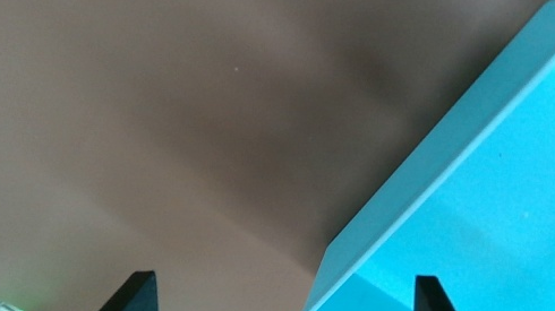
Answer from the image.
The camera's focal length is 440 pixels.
1. State whether the blue box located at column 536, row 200 appears left or right of the gripper. Tell me briefly.
right
2. How far in front of the end effector tip, along its axis, is the blue box (m)? Tell me briefly.
Roughly 0.202 meters ahead of the tips.
